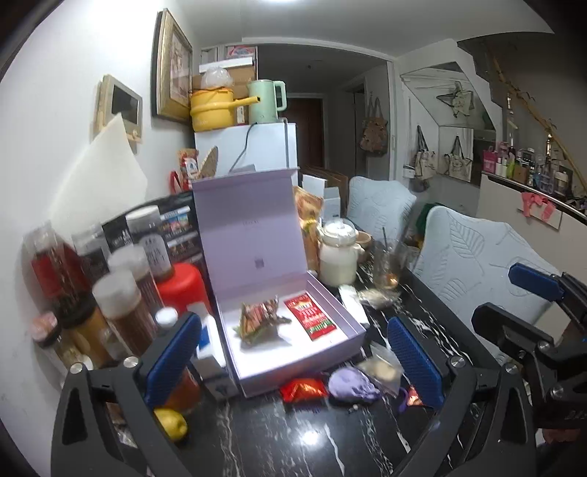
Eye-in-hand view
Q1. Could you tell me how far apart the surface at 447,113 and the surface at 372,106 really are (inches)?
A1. 34.6 in.

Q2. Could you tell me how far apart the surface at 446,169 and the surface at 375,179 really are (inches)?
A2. 34.4 in.

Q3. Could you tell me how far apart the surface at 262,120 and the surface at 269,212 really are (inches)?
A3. 29.7 in.

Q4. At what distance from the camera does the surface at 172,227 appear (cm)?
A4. 40.1 cm.

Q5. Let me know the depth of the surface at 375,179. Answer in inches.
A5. 93.8 in.

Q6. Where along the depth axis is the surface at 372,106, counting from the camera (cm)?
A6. 202.8 cm.

